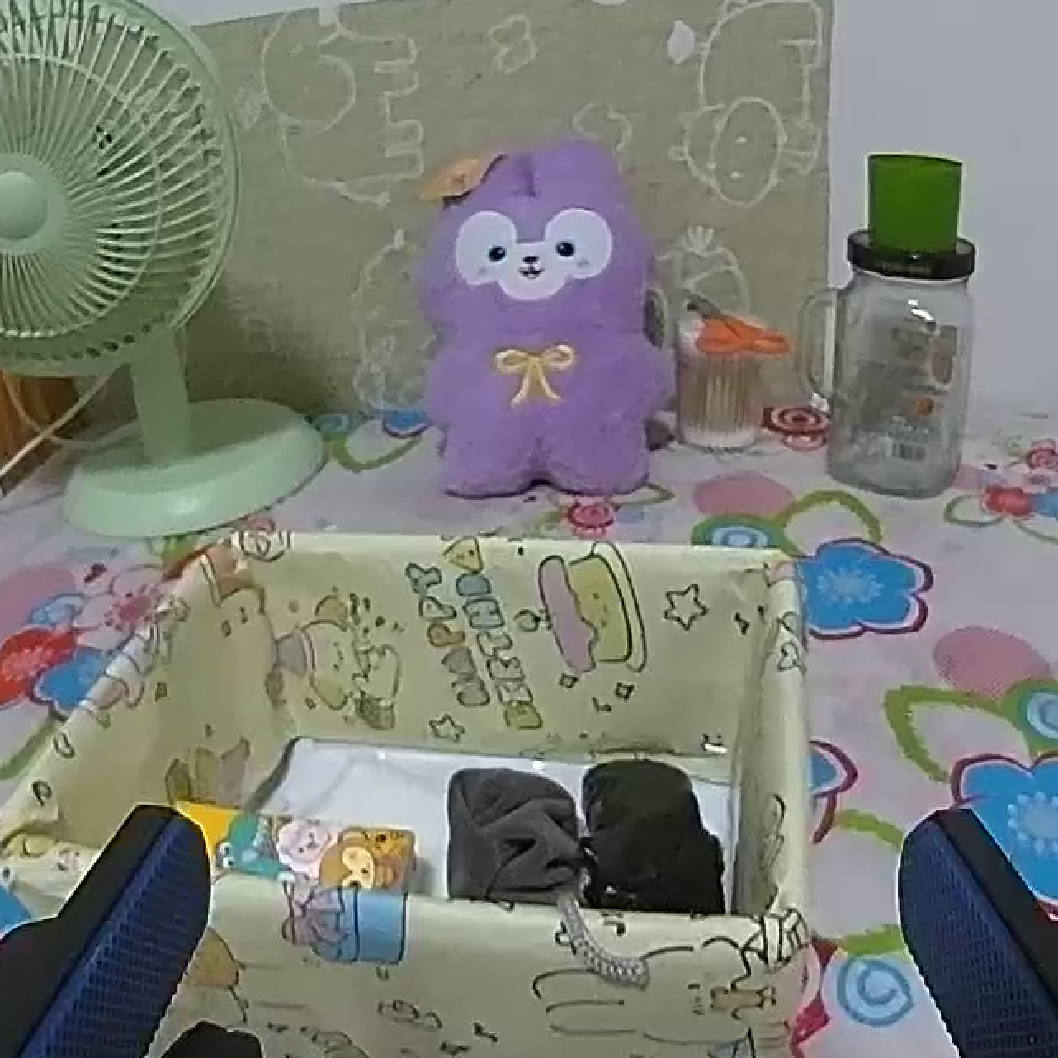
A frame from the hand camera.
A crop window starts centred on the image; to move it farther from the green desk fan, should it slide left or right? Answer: right
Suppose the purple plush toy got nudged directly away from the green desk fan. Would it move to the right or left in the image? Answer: right
